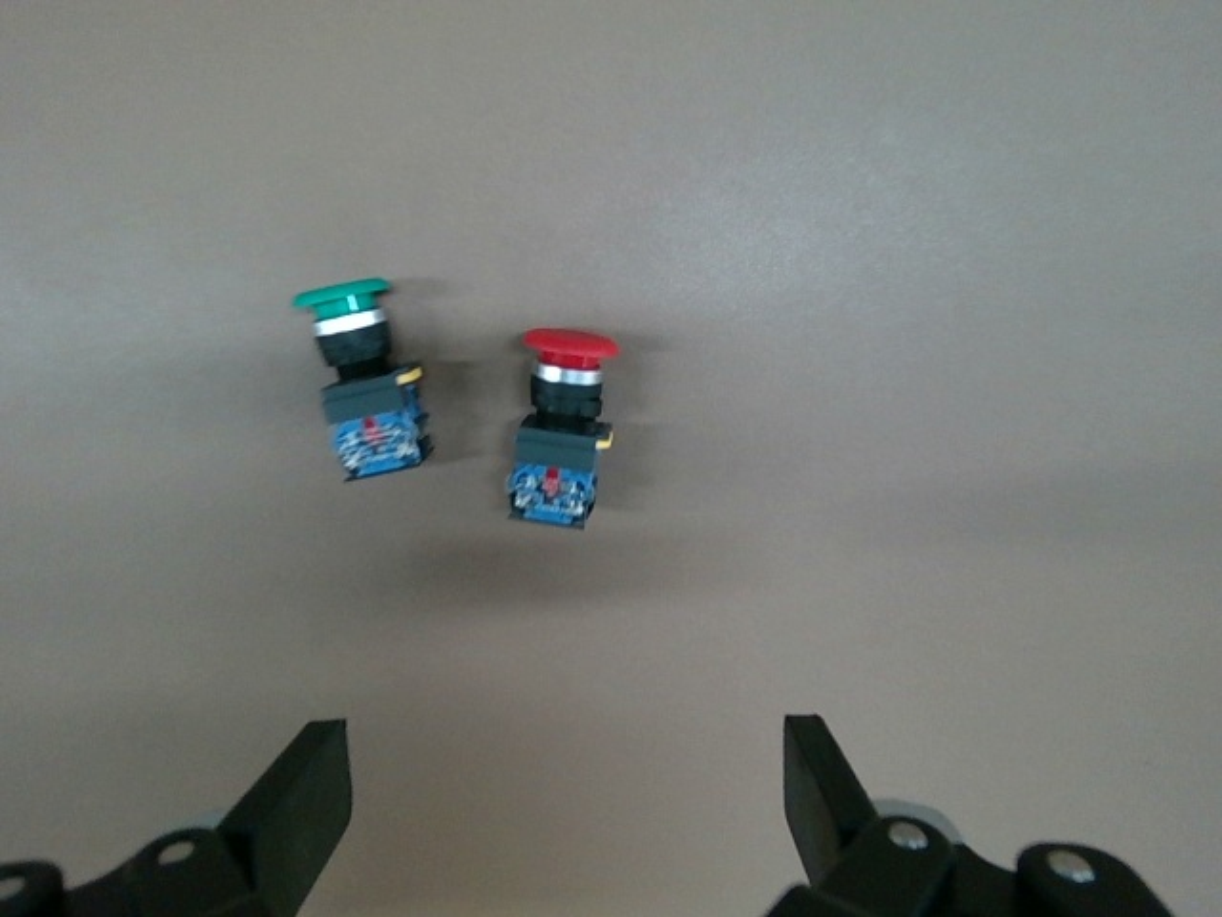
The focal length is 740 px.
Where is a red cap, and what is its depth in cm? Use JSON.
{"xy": [562, 348], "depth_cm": 28.8}
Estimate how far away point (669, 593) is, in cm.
34.2
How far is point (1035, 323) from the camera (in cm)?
30.8
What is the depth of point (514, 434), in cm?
32.8
